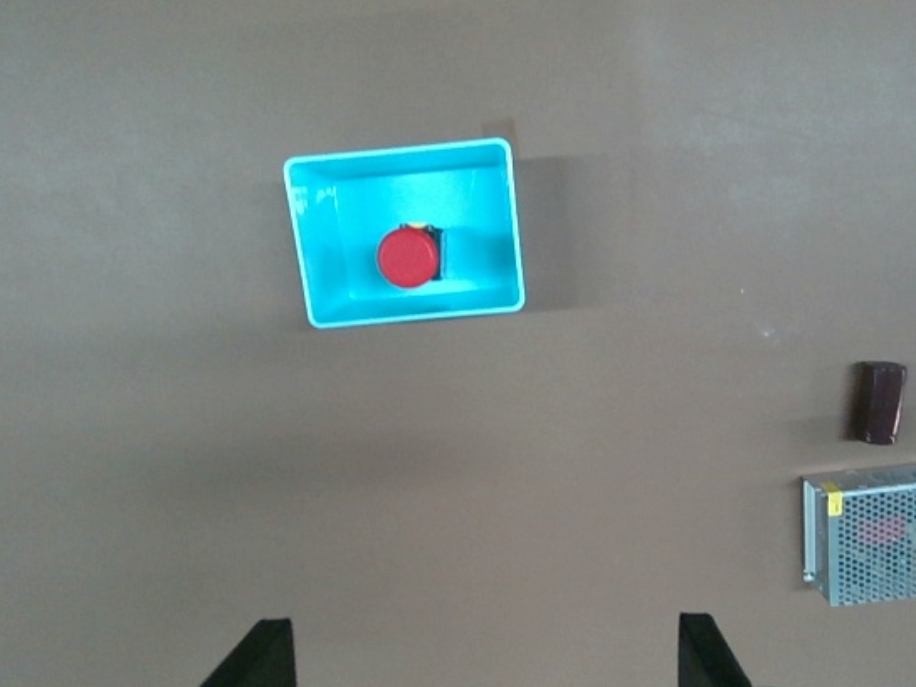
The red button at x=409, y=256 sideways from the fingers: how far? [centimetres]
6.7 cm left
how far forward along the gripper's axis is the red button at x=409, y=256 relative to the finger tips
[centimetres]
25.9 cm
Teleop check: in the wrist view, should I jog up or down to line up with the red button at x=409, y=256, and how far? [centimetres]
12.2 cm up
